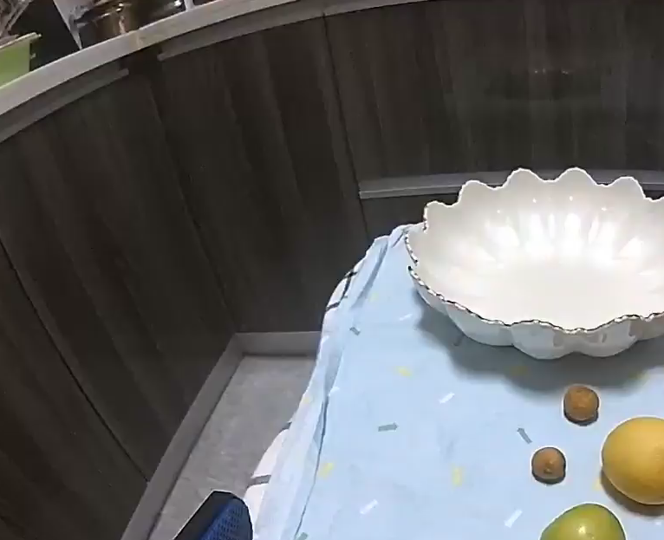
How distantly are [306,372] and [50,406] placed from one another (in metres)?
0.624

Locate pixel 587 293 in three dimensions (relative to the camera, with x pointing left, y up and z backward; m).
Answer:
(-0.234, -0.018, -0.453)

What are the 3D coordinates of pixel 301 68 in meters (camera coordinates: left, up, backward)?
(0.066, 0.343, -0.868)

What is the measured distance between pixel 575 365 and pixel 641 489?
148 millimetres

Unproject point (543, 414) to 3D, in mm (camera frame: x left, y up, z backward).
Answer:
(-152, -105, -354)

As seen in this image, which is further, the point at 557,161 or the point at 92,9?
the point at 92,9

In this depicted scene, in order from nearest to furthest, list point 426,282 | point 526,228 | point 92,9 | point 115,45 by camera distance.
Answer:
point 426,282
point 526,228
point 115,45
point 92,9

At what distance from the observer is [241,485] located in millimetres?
987

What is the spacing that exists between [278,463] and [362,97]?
65.5 centimetres

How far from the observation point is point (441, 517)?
1.000ft

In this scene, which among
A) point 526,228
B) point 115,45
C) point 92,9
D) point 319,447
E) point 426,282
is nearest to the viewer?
point 319,447

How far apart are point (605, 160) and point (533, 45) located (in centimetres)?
22.9

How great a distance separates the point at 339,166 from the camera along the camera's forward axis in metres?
0.948

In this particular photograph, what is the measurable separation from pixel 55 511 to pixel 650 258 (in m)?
0.881

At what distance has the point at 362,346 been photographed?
1.530ft

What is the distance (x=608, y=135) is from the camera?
0.760 metres

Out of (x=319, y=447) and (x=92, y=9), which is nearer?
(x=319, y=447)

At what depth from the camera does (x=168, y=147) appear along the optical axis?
1.033 meters

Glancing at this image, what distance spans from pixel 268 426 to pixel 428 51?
0.796m

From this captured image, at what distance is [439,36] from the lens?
0.770 meters

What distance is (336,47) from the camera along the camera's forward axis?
830 millimetres

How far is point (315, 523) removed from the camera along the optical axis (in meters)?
0.324

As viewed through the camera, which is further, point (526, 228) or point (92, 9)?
point (92, 9)
